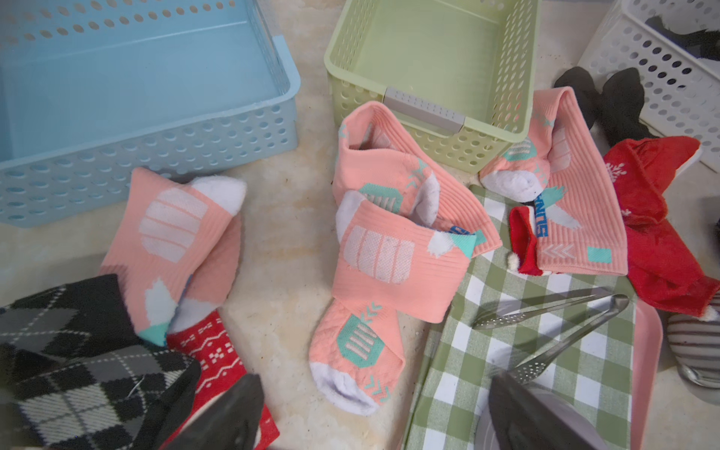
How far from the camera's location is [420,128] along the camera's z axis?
26.2cm

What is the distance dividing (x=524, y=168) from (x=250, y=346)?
13.38 inches

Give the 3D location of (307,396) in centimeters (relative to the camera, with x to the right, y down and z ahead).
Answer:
(-4.9, 15.0, 22.9)

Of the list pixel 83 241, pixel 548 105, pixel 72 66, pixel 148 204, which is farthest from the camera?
pixel 72 66

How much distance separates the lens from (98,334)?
7.98 inches

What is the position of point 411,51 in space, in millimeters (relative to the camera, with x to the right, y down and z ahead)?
(73, -228, 366)

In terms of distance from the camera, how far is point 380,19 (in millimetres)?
376

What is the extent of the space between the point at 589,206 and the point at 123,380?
1.477 ft

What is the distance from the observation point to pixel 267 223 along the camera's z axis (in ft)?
0.905

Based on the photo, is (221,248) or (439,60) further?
(439,60)

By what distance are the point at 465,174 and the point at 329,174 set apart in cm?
17.1

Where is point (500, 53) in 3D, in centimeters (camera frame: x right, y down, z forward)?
(20.6, -23.4, 37.4)

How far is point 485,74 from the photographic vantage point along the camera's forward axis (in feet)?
1.226

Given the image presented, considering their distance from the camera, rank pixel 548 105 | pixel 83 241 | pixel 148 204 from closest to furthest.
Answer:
pixel 148 204, pixel 83 241, pixel 548 105

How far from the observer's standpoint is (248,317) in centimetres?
24.5

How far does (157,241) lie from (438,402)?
11.17 inches

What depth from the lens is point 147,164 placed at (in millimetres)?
235

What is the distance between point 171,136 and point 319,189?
0.138 meters

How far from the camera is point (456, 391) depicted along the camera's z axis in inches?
9.28

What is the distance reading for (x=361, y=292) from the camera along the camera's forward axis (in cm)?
23.2

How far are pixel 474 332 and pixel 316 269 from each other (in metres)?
0.175

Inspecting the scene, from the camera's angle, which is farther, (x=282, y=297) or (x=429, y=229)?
(x=282, y=297)

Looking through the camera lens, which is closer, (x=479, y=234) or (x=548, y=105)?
(x=479, y=234)
